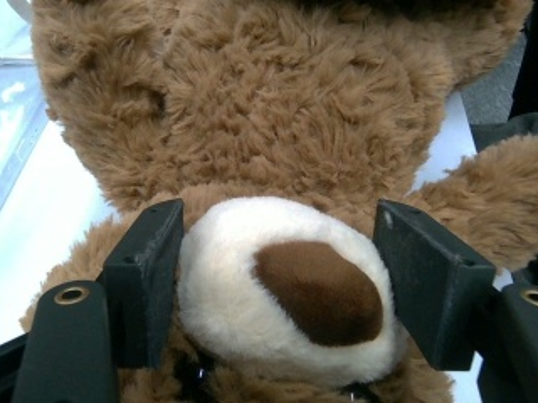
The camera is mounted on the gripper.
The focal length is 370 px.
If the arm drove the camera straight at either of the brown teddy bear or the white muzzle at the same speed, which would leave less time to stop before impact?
the white muzzle
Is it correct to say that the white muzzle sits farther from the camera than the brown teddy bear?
no
